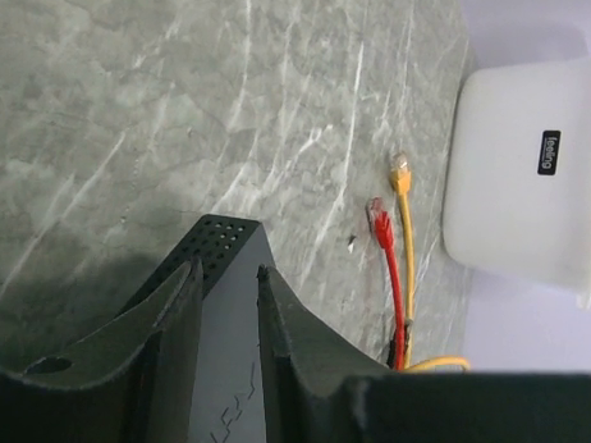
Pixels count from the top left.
**I want to know how far the surface at 211,48 is from the surface at 200,117.**
Approx. 26 mm.

**What distance is the surface at 54,95 from the camera at?**
Approx. 124 mm.

**Check which of the surface at 568,159 and the surface at 211,48 is farther from the camera.**
The surface at 568,159.

**depth of the surface at 335,26**
Approx. 273 mm.

**How much distance separates the camera from the surface at 480,265?**
Approx. 596 mm.

**The surface at 200,117 and the surface at 140,441: which one is nearer to the camera?**
The surface at 140,441.

